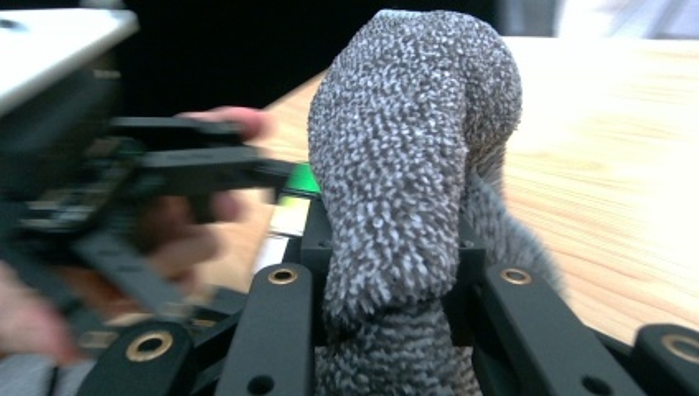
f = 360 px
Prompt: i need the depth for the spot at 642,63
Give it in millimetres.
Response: Approximately 371 millimetres.

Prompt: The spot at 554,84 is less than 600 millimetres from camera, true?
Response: yes

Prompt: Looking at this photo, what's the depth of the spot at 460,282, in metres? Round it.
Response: 0.08 metres.

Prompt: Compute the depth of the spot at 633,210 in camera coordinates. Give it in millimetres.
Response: About 240 millimetres from the camera.

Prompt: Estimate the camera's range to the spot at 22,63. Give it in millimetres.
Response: It's roughly 105 millimetres from the lens.

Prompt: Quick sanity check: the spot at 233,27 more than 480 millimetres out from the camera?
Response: yes

